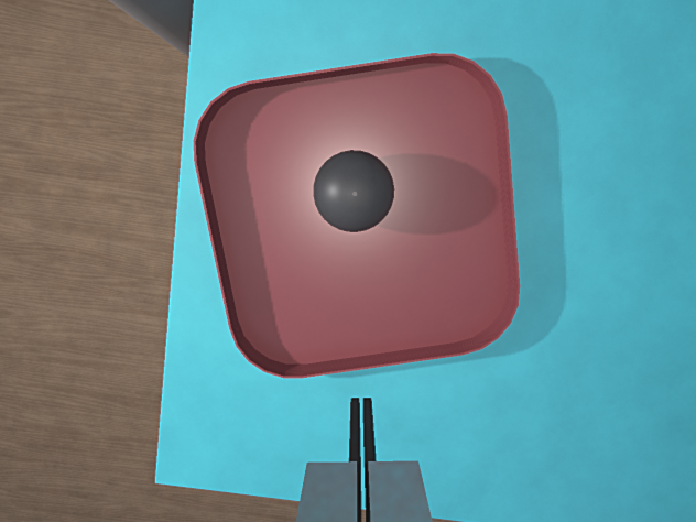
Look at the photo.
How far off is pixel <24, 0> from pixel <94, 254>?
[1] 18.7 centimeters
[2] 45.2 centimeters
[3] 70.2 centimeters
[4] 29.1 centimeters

3

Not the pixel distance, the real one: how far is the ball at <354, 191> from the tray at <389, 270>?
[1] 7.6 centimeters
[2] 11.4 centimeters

2

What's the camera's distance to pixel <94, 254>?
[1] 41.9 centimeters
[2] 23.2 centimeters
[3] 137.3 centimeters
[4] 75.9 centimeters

3

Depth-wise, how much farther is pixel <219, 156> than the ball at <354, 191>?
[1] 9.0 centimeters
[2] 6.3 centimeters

2

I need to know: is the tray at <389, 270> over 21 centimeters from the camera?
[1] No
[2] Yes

2

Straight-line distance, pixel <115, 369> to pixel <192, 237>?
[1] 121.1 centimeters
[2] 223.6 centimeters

1

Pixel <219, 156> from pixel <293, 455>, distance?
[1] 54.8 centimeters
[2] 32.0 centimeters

2

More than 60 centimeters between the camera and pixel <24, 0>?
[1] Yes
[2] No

1

